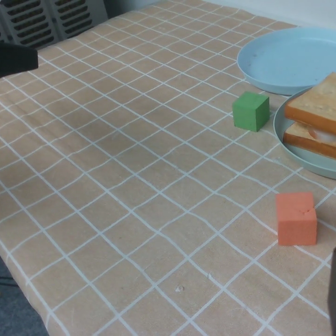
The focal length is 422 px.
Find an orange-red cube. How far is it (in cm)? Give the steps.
Position in the image: (296, 218)
Endpoints: (295, 192), (298, 245)
Size in the image = sqrt((298 - 295)^2 + (245 - 192)^2) = 53 px
Physical size: about 4.8 cm
Distance = focal length * physical size / size in the image = 422 * 4.8 / 53 = 38.2 cm
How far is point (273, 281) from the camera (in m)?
0.371
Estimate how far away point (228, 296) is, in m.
0.366
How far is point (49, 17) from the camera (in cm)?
109.1
